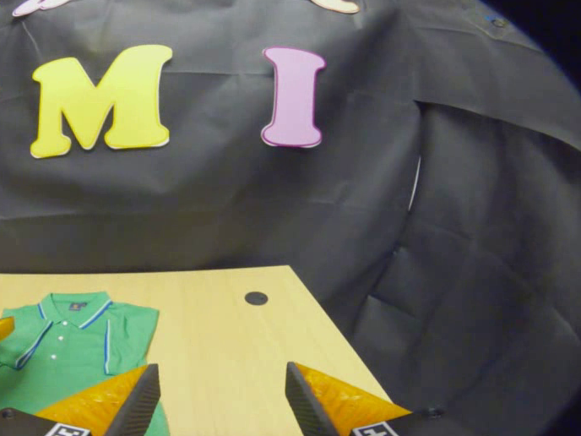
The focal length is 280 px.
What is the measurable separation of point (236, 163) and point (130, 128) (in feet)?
0.864

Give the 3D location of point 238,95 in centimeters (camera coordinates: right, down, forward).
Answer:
(-9.9, -32.6, 56.2)

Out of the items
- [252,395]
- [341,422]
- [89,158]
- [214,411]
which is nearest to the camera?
[341,422]

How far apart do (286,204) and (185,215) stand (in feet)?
0.838

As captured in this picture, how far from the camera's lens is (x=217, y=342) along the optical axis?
41.9 cm

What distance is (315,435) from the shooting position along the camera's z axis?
77mm

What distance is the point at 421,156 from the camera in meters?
0.752

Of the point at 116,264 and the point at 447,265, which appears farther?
the point at 447,265

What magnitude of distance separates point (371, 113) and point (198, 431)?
0.850 metres

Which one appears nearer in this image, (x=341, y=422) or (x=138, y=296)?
(x=341, y=422)

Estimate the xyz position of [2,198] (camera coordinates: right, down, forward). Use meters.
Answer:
(-0.697, -0.096, 0.385)

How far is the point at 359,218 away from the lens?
775 mm

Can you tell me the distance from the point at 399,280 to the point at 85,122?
1009mm

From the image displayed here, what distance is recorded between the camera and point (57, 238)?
491mm

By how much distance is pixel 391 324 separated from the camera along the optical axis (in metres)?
0.822

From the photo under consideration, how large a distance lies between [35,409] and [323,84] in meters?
0.939

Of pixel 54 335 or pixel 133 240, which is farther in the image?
pixel 133 240

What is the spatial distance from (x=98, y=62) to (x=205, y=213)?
52.1cm

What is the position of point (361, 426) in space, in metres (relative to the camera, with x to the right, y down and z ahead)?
(0.034, 0.084, 0.070)

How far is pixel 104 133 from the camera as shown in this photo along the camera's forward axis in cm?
47.9

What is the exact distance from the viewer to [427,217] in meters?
0.747

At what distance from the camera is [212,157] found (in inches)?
23.19

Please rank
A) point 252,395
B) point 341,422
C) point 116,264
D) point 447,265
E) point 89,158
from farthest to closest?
point 447,265 > point 116,264 > point 89,158 > point 252,395 > point 341,422
